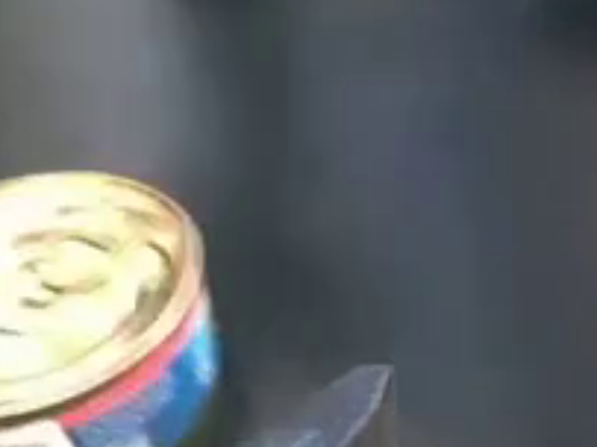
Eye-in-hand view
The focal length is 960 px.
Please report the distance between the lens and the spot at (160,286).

25.5 cm, roughly.

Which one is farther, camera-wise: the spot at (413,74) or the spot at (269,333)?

It's the spot at (413,74).

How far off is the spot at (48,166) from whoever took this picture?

It's roughly 37.9 cm from the lens.

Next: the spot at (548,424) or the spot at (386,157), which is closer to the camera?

The nearer one is the spot at (548,424).

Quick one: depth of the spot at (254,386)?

Maybe 28.3 cm.

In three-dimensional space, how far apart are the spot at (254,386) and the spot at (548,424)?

I get 8.5 cm.

